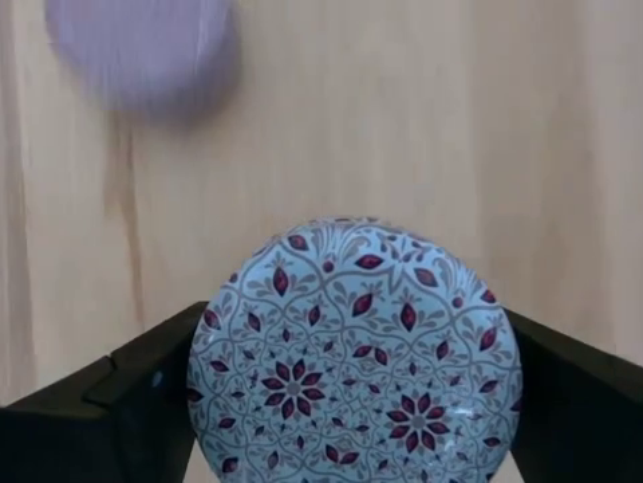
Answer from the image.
| viewer distance to the spot at (427, 91) | 177 mm |
| the spot at (50, 183) depth from viewpoint | 172 mm |
| distance between the spot at (275, 160) and the spot at (300, 55) | 44 mm |
